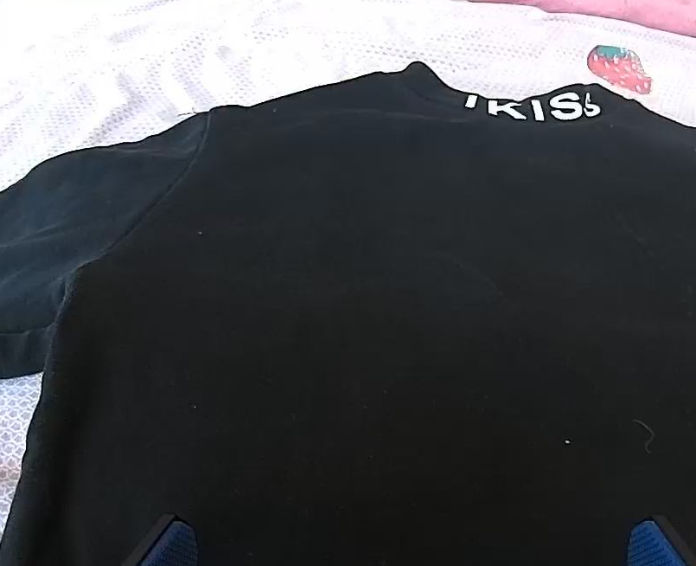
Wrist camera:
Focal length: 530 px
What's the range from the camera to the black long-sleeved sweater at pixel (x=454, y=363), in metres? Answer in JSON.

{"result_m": 0.169}

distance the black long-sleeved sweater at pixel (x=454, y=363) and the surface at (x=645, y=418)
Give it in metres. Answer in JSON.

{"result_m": 0.068}

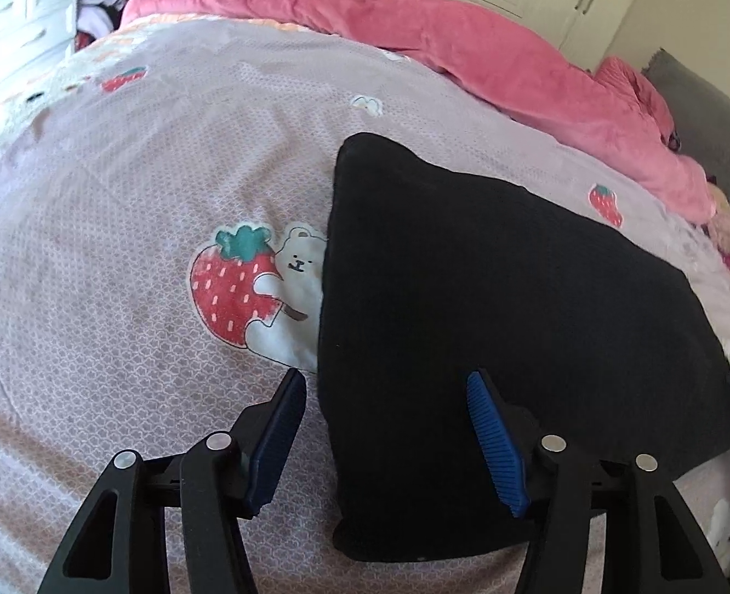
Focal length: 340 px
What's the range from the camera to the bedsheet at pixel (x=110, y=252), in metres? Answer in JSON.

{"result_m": 0.140}

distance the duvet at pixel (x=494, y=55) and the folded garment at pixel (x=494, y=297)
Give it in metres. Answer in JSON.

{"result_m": 0.448}

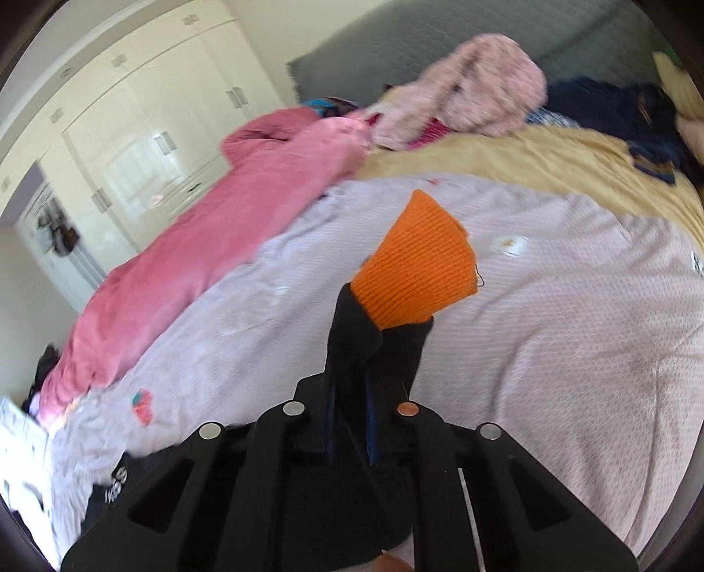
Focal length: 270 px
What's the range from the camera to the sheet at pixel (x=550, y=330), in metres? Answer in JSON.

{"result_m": 0.150}

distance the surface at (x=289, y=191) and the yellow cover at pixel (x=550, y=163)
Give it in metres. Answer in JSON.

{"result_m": 0.452}

